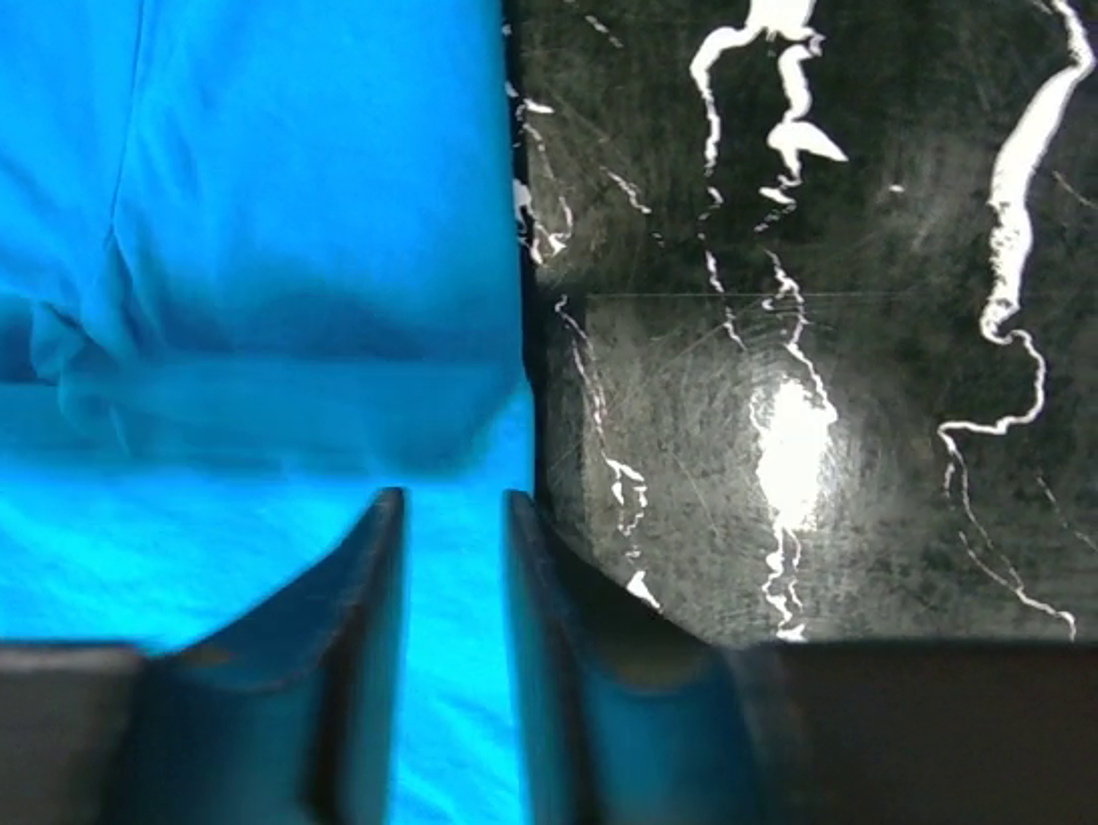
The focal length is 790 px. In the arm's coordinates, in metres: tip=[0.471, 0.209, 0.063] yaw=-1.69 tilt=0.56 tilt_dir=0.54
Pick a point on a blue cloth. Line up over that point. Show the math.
Blue cloth: at (161, 184)
Where the gripper would land: (507, 431)
Error right in the picture ≈ -0.088 m
Error up in the picture ≈ 0.050 m
Picture right, in the arm's axes = (cos(yaw), sin(yaw)) = (cos(-1.69), sin(-1.69)) = (-0.119, -0.993)
Picture up, in the arm's axes = (-sin(yaw), cos(yaw)) = (0.993, -0.119)
Move = error right × picture right + error up × picture up = -0.088 × (-0.119, -0.993) + 0.050 × (0.993, -0.119) = (0.060, 0.081) m
New position = tip + move = (0.471, 0.209) + (0.060, 0.081) = (0.531, 0.290) m
Distance to move = √(0.060² + 0.081²) = 0.101 m
Lined up already (within 0.02 m)? 0.101 ≥ 0.02, so no
